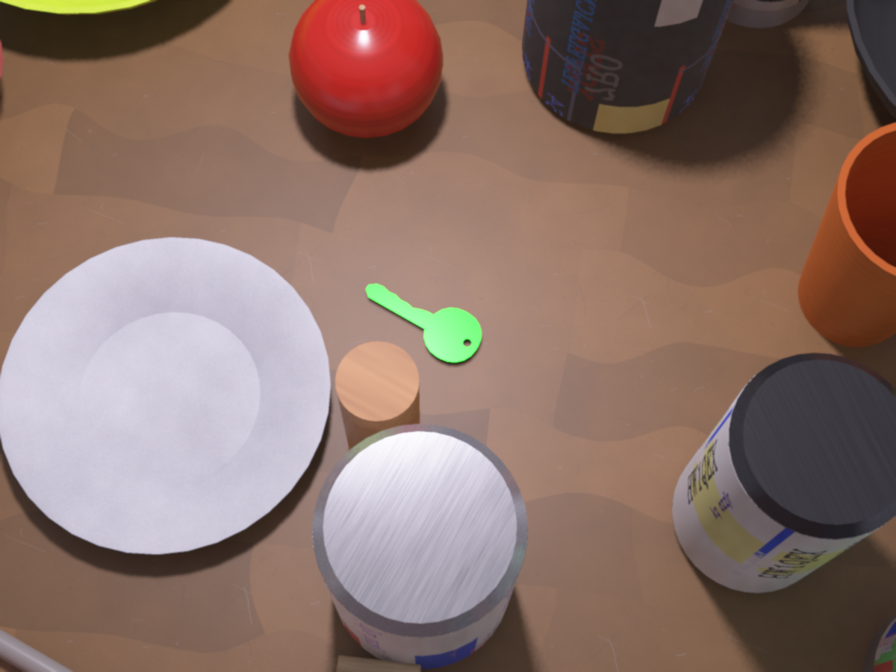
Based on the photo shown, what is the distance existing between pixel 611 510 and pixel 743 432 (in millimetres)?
125

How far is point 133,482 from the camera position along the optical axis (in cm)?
56.9

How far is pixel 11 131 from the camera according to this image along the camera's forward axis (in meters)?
0.630

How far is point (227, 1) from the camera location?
655mm

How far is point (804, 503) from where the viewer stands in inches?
17.71

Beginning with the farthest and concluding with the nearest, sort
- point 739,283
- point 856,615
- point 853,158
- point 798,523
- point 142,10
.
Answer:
point 142,10
point 739,283
point 856,615
point 853,158
point 798,523

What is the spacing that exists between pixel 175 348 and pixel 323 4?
16.4 cm

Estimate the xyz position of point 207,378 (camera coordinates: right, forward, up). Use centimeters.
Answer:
(-10.5, 58.5, -1.9)

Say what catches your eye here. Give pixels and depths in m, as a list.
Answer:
- plate [163,396]: 0.583 m
- can [420,543]: 0.456 m

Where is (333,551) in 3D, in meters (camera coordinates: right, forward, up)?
(-0.039, 0.454, -0.073)

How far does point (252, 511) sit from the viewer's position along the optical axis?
55.5cm

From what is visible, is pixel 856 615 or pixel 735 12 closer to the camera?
pixel 856 615

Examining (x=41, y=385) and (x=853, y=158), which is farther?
(x=41, y=385)

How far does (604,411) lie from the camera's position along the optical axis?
1.926 feet

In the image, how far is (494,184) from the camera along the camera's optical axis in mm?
624

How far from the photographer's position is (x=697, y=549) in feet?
1.785

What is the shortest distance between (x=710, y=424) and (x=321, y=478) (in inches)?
6.70

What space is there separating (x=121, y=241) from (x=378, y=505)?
0.724 ft
